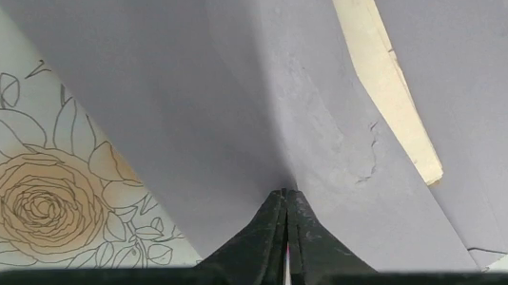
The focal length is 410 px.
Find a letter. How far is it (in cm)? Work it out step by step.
Position in the image: (378, 58)
Edges: (356, 72), (396, 55)
Size in the image = sqrt((396 - 356)**2 + (72 - 55)**2) = 43 px
Physical size ~ 1.6 cm
Distance from the camera = focal length * physical size / size in the image = 410 * 1.6 / 43 = 15.3 cm
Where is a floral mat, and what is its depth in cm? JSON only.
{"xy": [30, 200], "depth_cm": 13.6}
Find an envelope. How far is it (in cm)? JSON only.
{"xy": [126, 58], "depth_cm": 12.6}
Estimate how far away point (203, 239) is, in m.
0.153
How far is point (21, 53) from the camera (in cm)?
12.1
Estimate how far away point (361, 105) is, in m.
0.146
